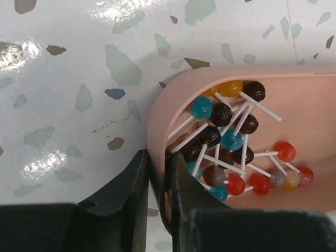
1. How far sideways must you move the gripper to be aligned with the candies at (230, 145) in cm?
4.5 cm to the right, roughly.
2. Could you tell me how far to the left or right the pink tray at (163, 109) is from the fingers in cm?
Best guess: 0.3 cm to the right.
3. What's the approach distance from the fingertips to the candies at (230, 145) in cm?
About 0.7 cm along the axis.
